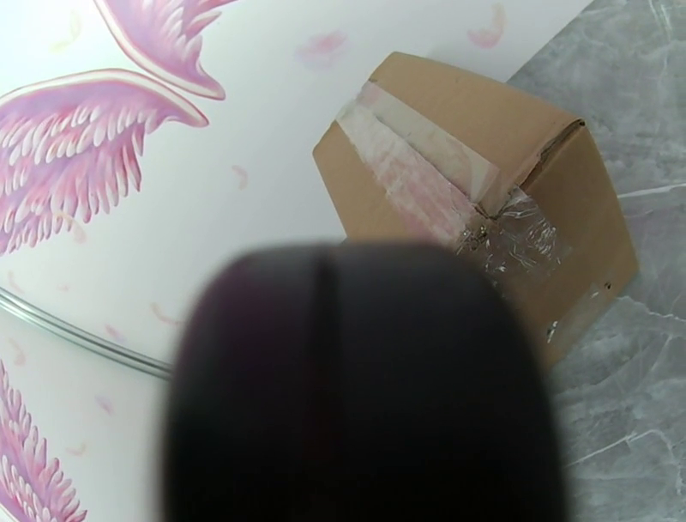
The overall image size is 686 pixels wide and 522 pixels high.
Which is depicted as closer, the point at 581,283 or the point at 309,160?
the point at 581,283

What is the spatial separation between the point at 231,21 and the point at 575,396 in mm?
482

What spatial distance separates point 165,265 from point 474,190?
1.753 ft

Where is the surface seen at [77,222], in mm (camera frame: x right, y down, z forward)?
(-449, -66, 446)

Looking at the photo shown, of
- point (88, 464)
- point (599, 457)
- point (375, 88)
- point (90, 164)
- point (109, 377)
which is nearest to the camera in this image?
point (599, 457)

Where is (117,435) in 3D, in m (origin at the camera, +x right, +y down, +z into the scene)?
(-0.496, 0.361, 0.558)

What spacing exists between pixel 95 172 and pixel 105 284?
238 millimetres

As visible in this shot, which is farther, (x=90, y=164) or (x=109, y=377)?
(x=109, y=377)

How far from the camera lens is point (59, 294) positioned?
53.8 cm

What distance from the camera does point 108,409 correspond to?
0.578 m

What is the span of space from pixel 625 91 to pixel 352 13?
1.002 feet

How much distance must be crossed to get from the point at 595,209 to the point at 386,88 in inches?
7.39

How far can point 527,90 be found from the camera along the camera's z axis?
360 millimetres

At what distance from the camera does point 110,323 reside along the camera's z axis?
61.5 centimetres

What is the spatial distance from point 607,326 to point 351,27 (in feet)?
1.259

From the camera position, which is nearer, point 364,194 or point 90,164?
point 364,194

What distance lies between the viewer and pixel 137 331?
0.646 meters

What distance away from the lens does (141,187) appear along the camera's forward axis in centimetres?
43.5

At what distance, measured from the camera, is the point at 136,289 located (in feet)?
1.851

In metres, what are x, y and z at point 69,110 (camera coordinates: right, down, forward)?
(-0.384, -0.206, 0.325)

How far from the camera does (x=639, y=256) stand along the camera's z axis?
20.7 cm

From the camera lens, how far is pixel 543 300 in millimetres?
176

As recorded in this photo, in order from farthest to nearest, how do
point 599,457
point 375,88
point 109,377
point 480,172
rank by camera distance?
point 109,377, point 375,88, point 599,457, point 480,172
